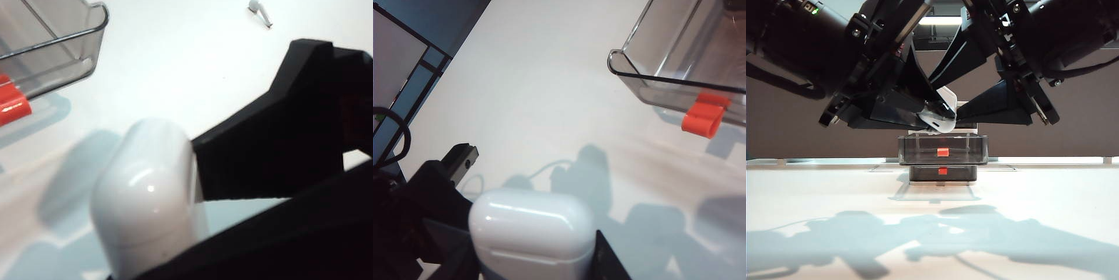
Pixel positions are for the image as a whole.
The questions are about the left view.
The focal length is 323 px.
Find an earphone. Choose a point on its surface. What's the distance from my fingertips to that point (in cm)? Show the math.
Where the fingertips would meet: at (179, 252), depth ≈ 9.5 cm
Earphone: at (260, 13), depth ≈ 42.4 cm
Forward = object depth - fingertip depth = 42.4 - 9.5 = 32.9 cm
Right of the fingertips ≈ 7.3 cm
Down from the fingertips ≈ -18.1 cm
Straight-line distance = sqrt(forward^2 + right^2 + down^2) = sqrt(32.9^2 + 7.3^2 + (-18.1)^2) = 38.3 cm
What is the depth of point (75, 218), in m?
0.200
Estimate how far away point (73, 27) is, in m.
0.189
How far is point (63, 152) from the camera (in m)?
0.221
